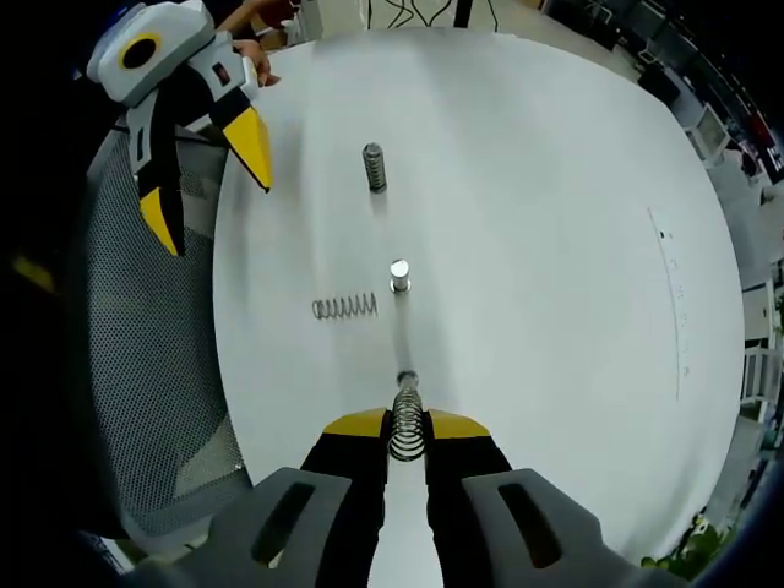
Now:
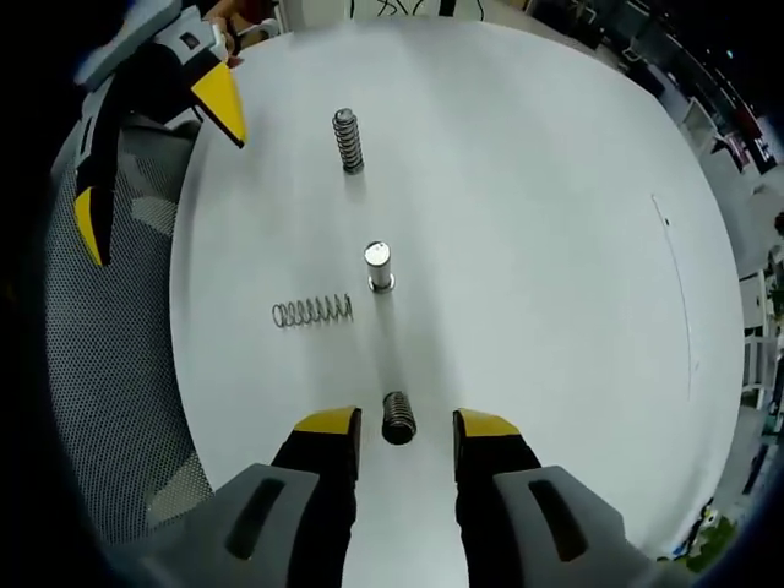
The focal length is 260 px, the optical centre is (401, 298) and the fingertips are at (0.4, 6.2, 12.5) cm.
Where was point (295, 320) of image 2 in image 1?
[330, 313]
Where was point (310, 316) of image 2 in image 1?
[343, 310]
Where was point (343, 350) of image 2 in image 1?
[369, 341]
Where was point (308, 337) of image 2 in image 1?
[340, 328]
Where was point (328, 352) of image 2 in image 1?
[357, 341]
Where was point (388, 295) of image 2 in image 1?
[406, 296]
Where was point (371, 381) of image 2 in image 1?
[392, 371]
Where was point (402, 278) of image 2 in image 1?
[416, 281]
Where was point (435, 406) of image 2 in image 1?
[440, 397]
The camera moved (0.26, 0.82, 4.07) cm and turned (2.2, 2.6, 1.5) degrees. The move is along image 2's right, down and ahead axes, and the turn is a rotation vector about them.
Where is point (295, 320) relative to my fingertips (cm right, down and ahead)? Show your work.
Match in image 1: (330, 313)
Lens distortion: too large to triangulate
Estimated depth ≈ 16.4 cm
Right of the camera ≈ -7.1 cm
Down from the camera ≈ 1.5 cm
From the fingertips = (right, down, depth) - fingertips = (-7.1, 1.5, 16.4) - (0.4, 6.2, 12.5) = (-7.5, -4.7, 3.9) cm
Is that point where the fingertips would close? no
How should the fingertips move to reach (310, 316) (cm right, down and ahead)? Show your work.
Match in image 1: (343, 310)
Lens distortion: too large to triangulate
Estimated depth ≈ 16.5 cm
Right of the camera ≈ -6.1 cm
Down from the camera ≈ 1.2 cm
From the fingertips = (right, down, depth) - fingertips = (-6.1, 1.2, 16.5) - (0.4, 6.2, 12.5) = (-6.5, -5.0, 4.0) cm
Is that point where the fingertips would close? no
